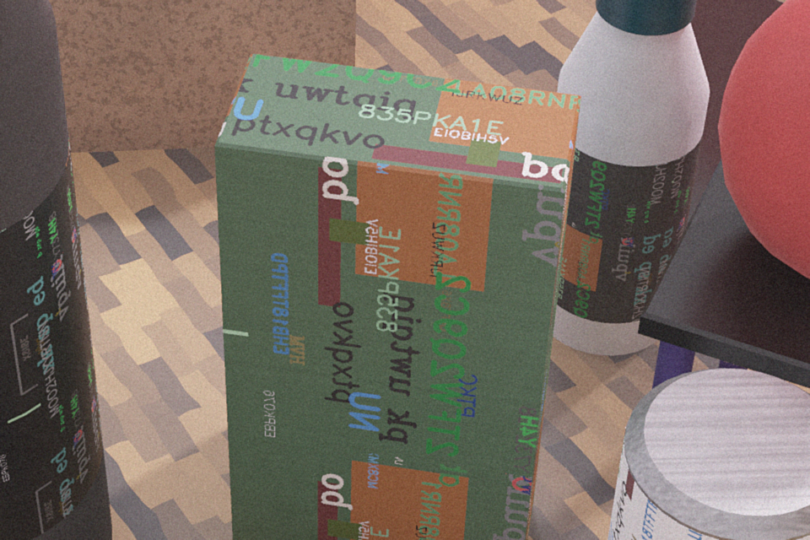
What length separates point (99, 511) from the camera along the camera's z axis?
54.9 centimetres

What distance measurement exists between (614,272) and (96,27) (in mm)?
206

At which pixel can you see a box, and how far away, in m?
(387, 299), 0.486 m

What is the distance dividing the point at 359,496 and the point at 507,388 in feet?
0.214

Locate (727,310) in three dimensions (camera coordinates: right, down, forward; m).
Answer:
(0.081, 0.010, 0.475)

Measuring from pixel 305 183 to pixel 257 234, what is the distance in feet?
0.074

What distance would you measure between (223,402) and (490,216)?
18.3cm

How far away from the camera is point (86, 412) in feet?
1.703

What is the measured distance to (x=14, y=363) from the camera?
18.80 inches

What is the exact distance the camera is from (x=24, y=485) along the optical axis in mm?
506

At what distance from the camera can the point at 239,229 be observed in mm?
479

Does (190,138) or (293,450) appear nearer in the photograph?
(293,450)

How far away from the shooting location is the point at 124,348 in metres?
0.633

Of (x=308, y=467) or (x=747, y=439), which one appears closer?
(x=747, y=439)

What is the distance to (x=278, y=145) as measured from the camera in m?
0.462

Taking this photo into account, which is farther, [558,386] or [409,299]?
[558,386]

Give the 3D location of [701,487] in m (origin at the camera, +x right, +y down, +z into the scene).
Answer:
(0.065, 0.048, 0.418)

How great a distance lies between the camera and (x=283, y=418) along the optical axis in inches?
20.59
